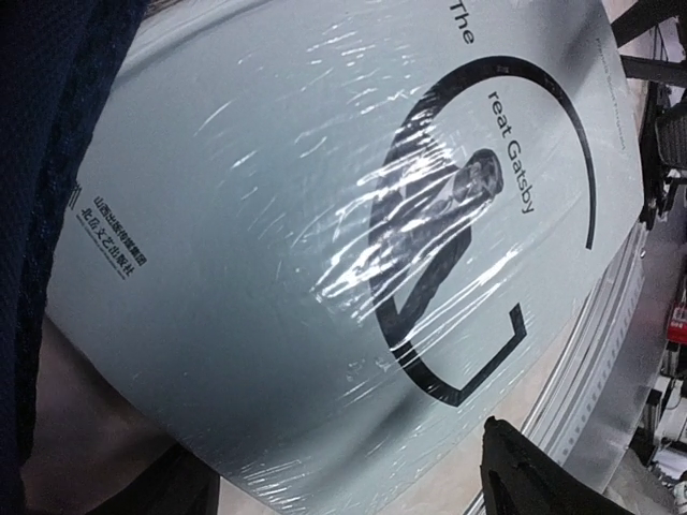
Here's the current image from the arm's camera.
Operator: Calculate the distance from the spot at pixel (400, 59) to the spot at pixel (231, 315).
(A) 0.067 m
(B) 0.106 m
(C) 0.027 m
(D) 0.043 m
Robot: (A) 0.067 m
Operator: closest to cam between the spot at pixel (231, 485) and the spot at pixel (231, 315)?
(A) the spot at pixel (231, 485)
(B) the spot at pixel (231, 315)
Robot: (B) the spot at pixel (231, 315)
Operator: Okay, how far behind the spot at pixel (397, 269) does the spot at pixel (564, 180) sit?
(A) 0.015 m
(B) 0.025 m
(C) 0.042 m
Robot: (B) 0.025 m
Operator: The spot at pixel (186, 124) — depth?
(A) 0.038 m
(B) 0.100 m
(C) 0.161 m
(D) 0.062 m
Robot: (D) 0.062 m
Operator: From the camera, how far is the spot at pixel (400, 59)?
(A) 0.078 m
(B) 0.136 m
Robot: (A) 0.078 m
